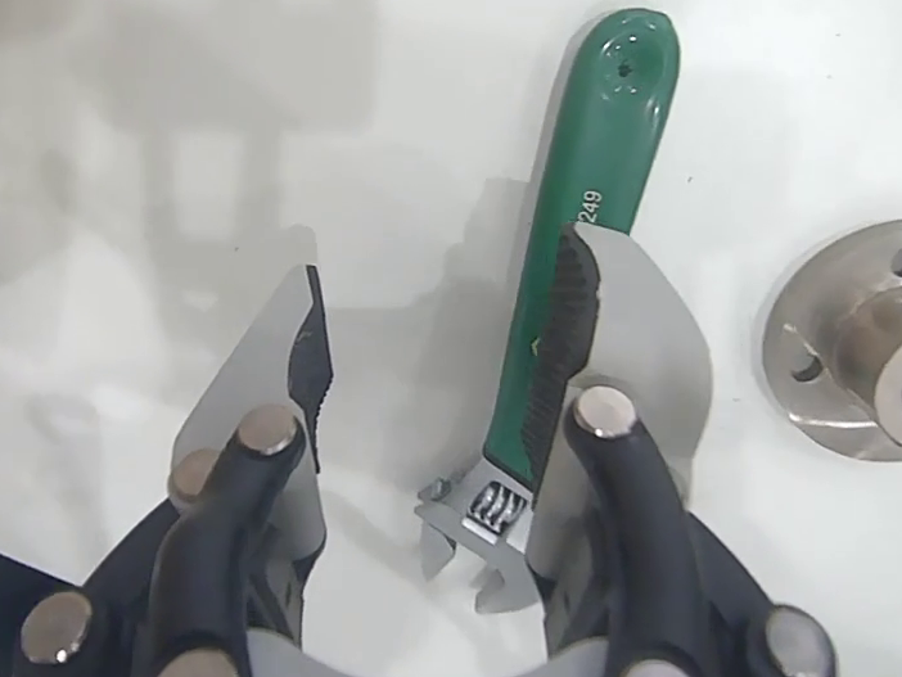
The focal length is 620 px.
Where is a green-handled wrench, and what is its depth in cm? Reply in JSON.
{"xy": [622, 80], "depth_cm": 12.3}
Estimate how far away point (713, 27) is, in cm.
12.4
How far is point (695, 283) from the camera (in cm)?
14.2
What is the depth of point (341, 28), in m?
0.134
